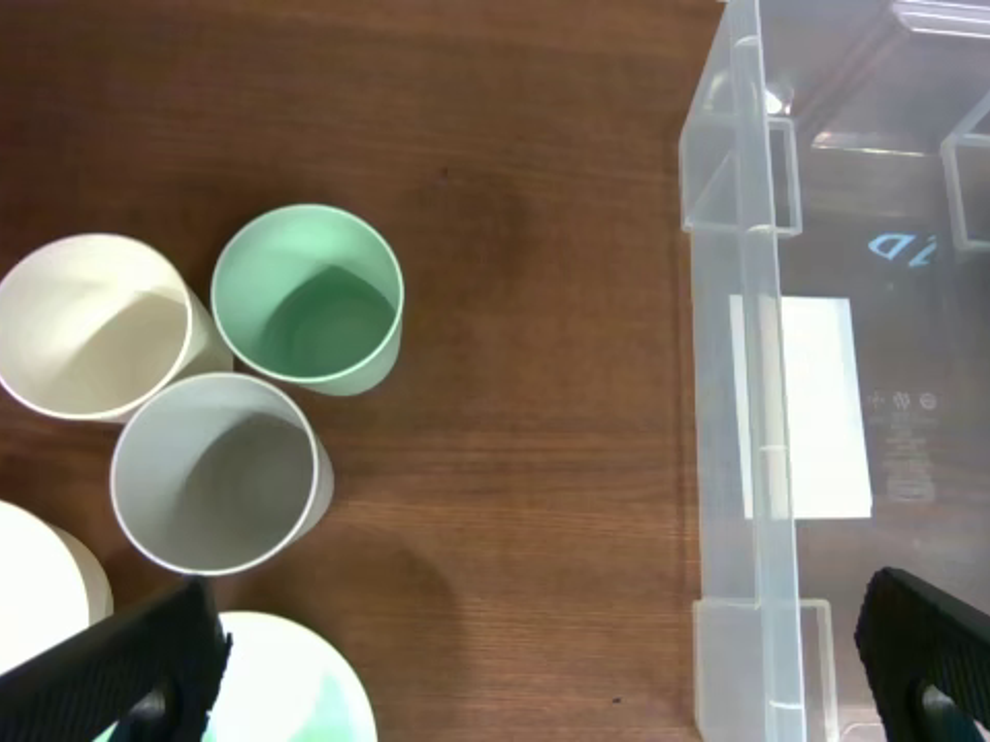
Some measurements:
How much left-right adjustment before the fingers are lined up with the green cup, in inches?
left 4.8

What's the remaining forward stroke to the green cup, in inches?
9.9

